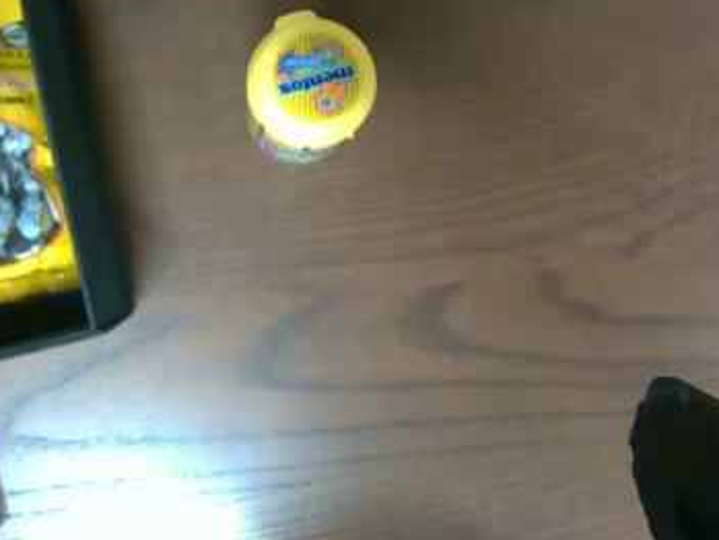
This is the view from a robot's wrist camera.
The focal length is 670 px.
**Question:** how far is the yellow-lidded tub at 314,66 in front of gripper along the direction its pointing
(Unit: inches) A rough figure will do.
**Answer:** About 8 in

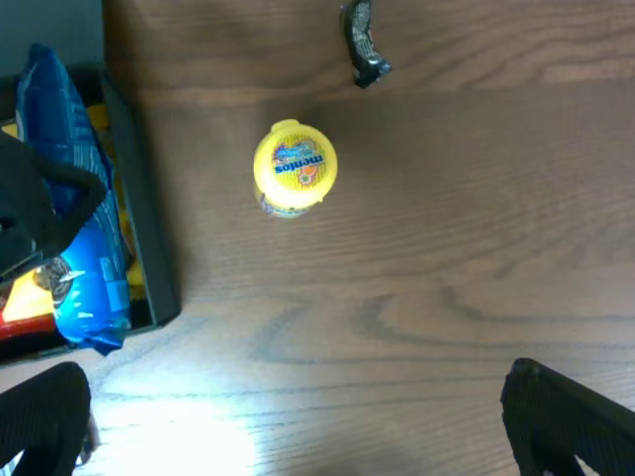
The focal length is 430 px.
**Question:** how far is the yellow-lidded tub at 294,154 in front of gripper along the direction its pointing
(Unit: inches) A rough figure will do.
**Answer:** About 8 in

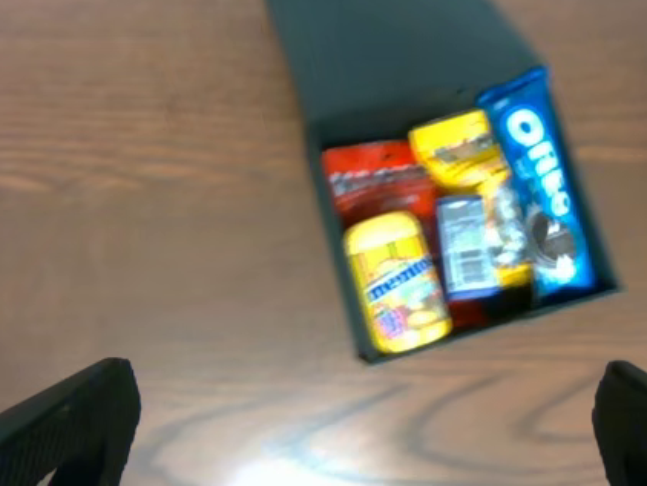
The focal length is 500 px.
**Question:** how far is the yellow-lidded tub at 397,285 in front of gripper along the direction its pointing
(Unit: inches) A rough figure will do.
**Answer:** About 8 in

